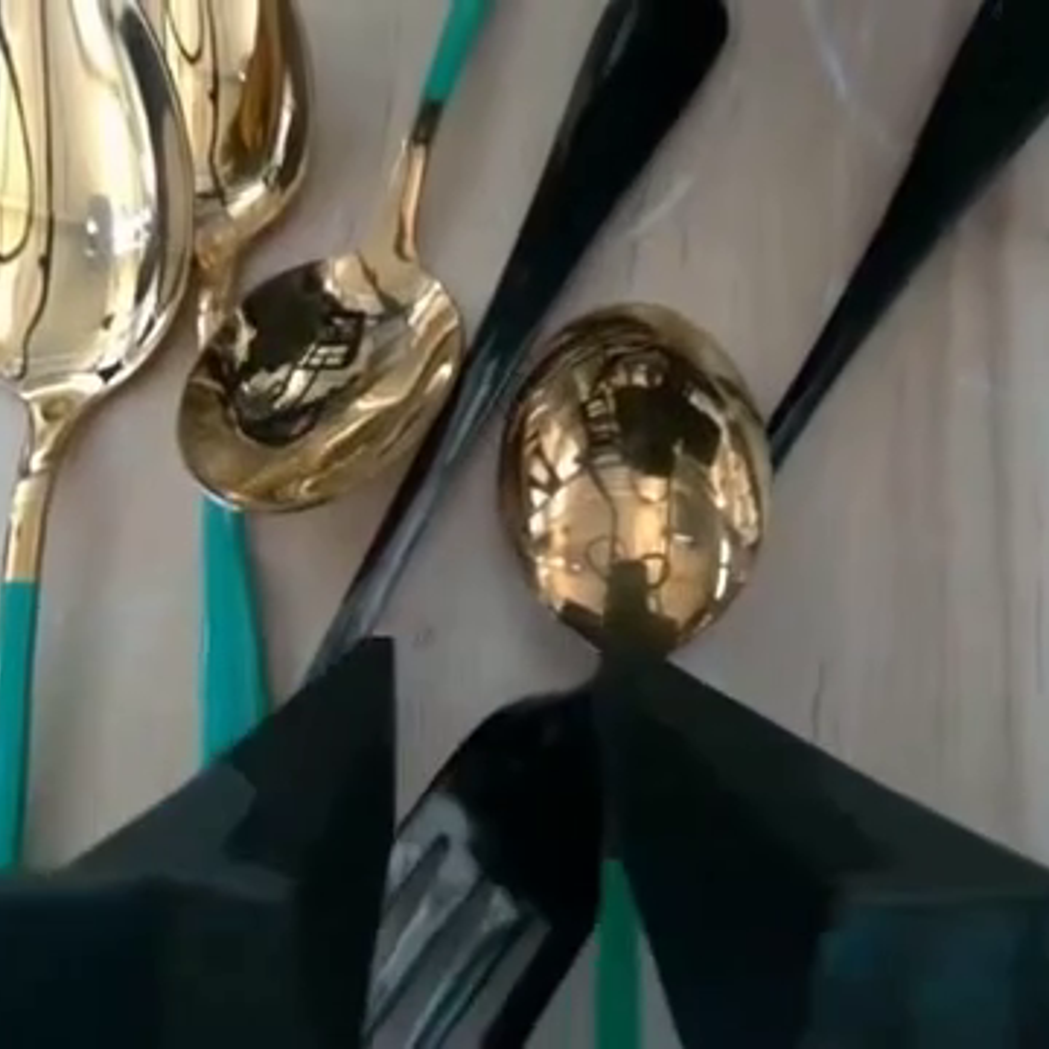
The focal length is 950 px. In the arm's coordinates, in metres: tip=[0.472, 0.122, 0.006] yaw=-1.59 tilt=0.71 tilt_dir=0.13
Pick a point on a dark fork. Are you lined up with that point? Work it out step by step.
Dark fork: pixel (572, 205)
Where the gripper would land if lowered straight down: (510, 696)
Gap right in the image ≈ 0.012 m
Gap up in the image ≈ 0.073 m
Image right, in the arm's axes = (cos(yaw), sin(yaw)) = (cos(-1.59), sin(-1.59)) = (-0.019, -1.000)
Image up, in the arm's axes = (-sin(yaw), cos(yaw)) = (1.000, -0.019)
Move = gap right × image right + gap up × image up = 0.012 × (-0.019, -1.000) + 0.073 × (1.000, -0.019) = (0.073, -0.013) m
Goal = tip + move = (0.472, 0.122) + (0.073, -0.013) = (0.545, 0.109) m
Distance to move = √(0.073² + (-0.013)²) = 0.074 m
Lined up (within 0.02 m)? 0.074 ≥ 0.02, so no
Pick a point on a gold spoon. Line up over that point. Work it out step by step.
Gold spoon: pixel (633, 490)
Where the gripper would land if lowered straight down: (510, 696)
Gap right in the image ≈ 0.016 m
Gap up in the image ≈ 0.021 m
Image right, in the arm's axes = (cos(yaw), sin(yaw)) = (cos(-1.59), sin(-1.59)) = (-0.019, -1.000)
Image up, in the arm's axes = (-sin(yaw), cos(yaw)) = (1.000, -0.019)
Move = gap right × image right + gap up × image up = 0.016 × (-0.019, -1.000) + 0.021 × (1.000, -0.019) = (0.021, -0.016) m
Goal = tip + move = (0.472, 0.122) + (0.021, -0.016) = (0.493, 0.106) m
Distance to move = √(0.021² + (-0.016)²) = 0.026 m
Lined up before moving (within 0.02 m)? 0.026 ≥ 0.02, so no
